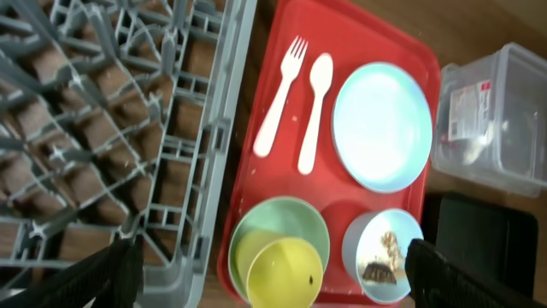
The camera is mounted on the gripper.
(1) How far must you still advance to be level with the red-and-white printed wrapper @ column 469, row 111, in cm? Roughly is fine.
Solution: About 32 cm.
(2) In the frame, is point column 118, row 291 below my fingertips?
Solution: Yes.
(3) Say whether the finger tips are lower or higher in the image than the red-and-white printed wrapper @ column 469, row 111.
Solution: Lower.
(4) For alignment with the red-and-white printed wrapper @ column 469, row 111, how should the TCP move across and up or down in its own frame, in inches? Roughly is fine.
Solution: Right 11 in / down 2 in.
